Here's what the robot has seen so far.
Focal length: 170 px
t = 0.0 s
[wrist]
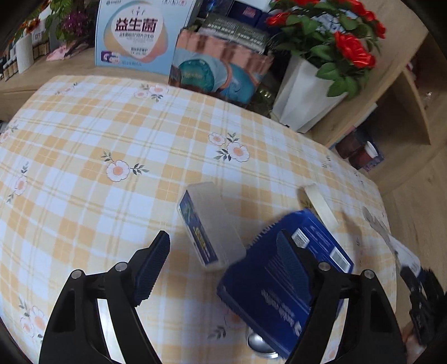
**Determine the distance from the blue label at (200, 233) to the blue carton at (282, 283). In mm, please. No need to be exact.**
89

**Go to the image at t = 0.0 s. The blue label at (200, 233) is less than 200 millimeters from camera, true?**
yes

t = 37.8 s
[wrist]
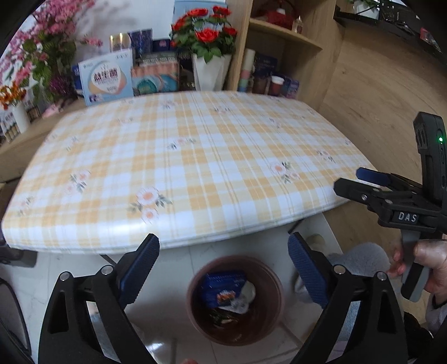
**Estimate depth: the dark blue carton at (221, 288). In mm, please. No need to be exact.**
475

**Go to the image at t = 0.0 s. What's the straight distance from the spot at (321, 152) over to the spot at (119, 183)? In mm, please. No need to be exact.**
436

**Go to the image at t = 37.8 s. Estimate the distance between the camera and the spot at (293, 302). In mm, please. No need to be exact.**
578

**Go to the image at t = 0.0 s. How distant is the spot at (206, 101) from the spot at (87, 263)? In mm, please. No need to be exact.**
325

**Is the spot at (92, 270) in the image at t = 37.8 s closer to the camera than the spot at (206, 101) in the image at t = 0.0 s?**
no

